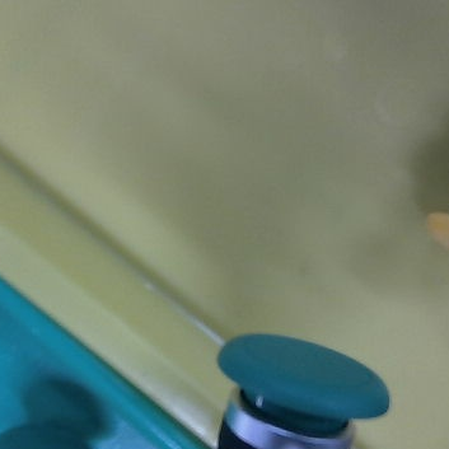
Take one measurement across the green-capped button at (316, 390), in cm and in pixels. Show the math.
Actual span ≈ 4.0 cm
Endpoints: (219, 358), (383, 413)
Span in the image = √((383 − 219)² + (413 − 358)²) = 173 px
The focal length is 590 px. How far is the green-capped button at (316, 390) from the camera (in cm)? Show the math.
Distance from the camera = focal length × actual span / span in the image = 590 × 4.0 / 173 = 13.6 cm
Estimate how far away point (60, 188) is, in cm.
21.8
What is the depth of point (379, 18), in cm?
20.3
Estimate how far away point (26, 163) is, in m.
0.217
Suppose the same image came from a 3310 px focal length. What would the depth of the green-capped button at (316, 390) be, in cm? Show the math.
Distance from the camera = focal length × actual span / span in the image = 3310 × 4.0 / 173 = 76.5 cm
